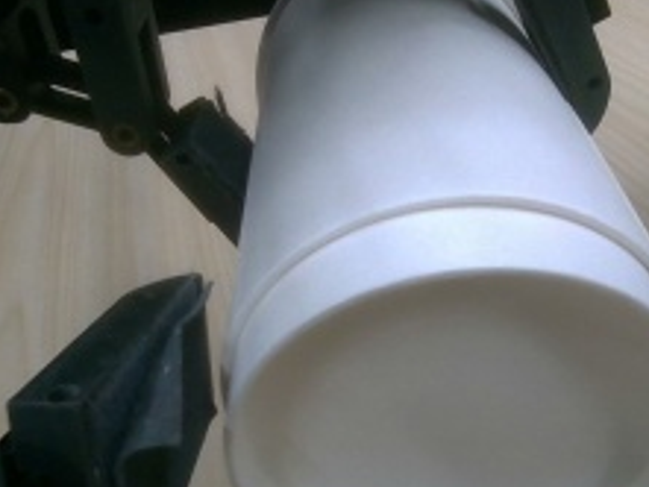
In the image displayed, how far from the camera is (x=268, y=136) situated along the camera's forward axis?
0.093 m

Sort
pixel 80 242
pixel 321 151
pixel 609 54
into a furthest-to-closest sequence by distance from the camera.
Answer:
pixel 609 54 → pixel 80 242 → pixel 321 151

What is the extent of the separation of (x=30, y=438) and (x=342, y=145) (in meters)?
0.052

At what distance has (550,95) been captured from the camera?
10.4 centimetres

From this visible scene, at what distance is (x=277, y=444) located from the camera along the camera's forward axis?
3.19 inches

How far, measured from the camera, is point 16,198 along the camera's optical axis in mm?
294

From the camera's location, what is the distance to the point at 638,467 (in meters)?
0.070

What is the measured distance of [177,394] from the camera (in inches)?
3.13

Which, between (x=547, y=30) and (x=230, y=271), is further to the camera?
(x=230, y=271)

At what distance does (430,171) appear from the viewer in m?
0.079

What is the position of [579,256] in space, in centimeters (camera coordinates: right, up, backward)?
(2.4, -0.1, -5.8)

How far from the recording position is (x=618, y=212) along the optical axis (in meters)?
0.079

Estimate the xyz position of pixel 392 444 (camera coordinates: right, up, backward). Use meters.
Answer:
(0.009, -0.026, -0.082)

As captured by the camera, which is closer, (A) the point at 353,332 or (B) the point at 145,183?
(A) the point at 353,332

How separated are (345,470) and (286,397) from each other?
0.051ft

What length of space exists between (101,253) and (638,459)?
22.2 cm

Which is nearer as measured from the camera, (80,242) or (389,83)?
(389,83)

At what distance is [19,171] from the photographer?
310mm

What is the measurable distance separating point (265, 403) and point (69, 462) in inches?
0.87

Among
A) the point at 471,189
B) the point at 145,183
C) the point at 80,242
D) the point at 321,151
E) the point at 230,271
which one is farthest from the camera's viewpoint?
the point at 145,183

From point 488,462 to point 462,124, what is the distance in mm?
46

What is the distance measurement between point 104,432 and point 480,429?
0.149ft

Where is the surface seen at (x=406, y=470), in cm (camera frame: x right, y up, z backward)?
(1.1, -3.1, -8.5)
